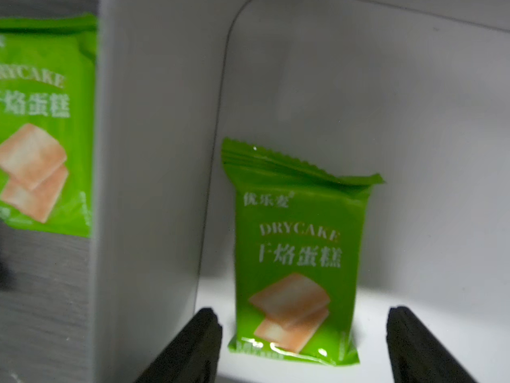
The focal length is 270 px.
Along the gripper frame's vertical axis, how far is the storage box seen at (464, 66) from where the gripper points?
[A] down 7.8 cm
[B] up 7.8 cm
[B]

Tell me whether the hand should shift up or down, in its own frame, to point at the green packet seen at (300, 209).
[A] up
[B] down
[A]

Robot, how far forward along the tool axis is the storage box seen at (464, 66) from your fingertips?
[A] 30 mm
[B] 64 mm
[A]

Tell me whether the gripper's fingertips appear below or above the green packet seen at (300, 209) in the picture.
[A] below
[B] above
[A]

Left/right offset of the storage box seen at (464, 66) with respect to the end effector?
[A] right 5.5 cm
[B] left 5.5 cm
[A]

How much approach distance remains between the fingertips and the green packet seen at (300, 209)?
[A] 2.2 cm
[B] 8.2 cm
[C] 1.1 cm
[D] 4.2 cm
[C]

